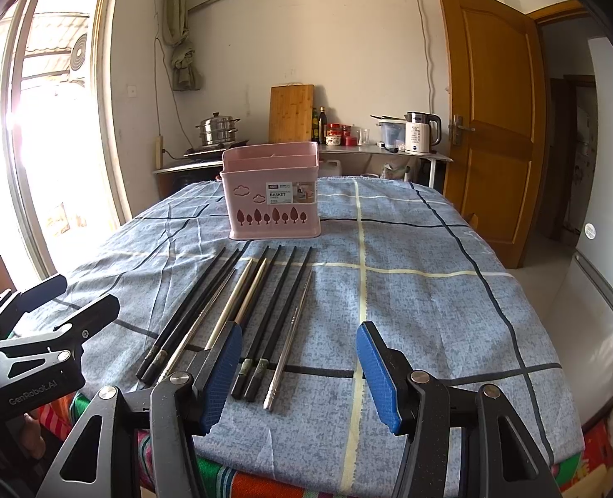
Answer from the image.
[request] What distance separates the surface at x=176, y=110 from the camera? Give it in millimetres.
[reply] around 1536 mm
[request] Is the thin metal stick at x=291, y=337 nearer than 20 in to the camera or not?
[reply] yes
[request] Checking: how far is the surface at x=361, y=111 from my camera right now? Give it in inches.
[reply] around 61.2 in
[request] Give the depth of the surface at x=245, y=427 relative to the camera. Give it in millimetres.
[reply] around 141 mm
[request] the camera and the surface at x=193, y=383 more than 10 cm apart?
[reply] no
